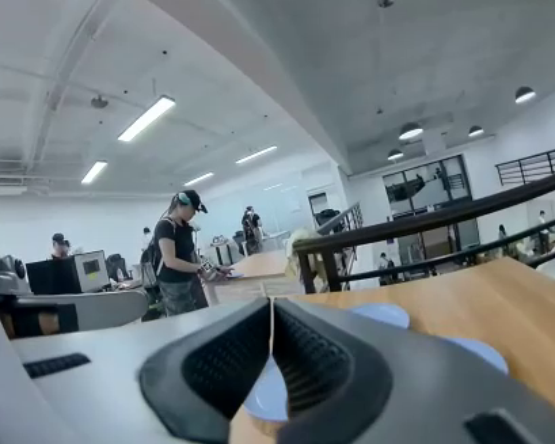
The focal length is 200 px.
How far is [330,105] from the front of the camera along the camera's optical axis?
398.0 cm

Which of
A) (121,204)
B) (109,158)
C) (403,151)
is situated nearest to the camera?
(109,158)

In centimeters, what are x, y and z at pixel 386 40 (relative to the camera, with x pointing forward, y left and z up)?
(226.5, -175.3, 282.1)

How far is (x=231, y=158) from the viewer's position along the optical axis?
232.64 inches

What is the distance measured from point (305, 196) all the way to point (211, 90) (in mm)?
3613

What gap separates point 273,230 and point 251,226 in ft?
5.26

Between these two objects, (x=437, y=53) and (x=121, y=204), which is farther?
(x=121, y=204)

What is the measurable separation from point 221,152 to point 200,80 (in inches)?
118.05

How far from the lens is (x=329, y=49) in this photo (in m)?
2.47

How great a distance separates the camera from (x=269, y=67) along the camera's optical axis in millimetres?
1166

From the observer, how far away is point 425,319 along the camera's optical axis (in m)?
0.55

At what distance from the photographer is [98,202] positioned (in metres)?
4.49

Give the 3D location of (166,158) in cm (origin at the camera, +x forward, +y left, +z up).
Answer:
(526.7, 324.1, 181.1)

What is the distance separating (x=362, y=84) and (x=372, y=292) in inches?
164.14

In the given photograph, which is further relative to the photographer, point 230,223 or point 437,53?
point 230,223

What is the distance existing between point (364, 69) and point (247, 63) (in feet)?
10.32

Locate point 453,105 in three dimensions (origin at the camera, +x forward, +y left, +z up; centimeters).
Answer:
(402.8, -490.8, 307.9)

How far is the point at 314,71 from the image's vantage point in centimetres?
293.2

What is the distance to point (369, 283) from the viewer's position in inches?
104.09

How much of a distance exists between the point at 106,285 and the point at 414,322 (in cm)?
288.8

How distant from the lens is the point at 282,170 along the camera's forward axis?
19.159ft

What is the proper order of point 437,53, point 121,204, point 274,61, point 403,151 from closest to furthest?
point 274,61
point 437,53
point 121,204
point 403,151
